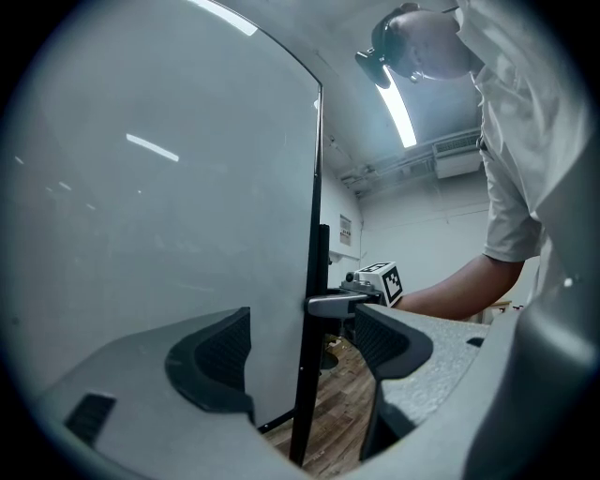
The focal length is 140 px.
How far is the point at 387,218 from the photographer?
294.7 cm

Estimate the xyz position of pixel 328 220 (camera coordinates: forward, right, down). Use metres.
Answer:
(2.441, 0.456, -0.319)

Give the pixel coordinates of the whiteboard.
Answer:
(170, 188)

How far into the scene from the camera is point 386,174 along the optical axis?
9.297 feet

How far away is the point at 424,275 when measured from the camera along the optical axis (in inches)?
84.93

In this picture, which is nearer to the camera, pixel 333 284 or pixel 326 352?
pixel 326 352

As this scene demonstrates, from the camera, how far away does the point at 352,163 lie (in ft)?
8.13

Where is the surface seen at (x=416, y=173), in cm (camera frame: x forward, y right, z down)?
(247.6, 252.7, -144.5)

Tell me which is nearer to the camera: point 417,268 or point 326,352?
point 326,352

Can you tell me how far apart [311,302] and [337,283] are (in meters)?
2.57

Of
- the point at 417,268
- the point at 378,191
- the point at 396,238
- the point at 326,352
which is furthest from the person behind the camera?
the point at 378,191

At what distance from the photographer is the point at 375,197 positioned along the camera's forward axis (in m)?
3.27

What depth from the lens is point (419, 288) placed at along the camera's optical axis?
7.068 feet

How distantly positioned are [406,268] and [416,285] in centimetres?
38.8

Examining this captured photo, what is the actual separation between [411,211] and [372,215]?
90.0 cm

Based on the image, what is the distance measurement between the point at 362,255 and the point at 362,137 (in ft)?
8.19

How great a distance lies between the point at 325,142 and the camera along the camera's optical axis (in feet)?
6.68

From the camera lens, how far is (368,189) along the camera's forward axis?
333.0 centimetres
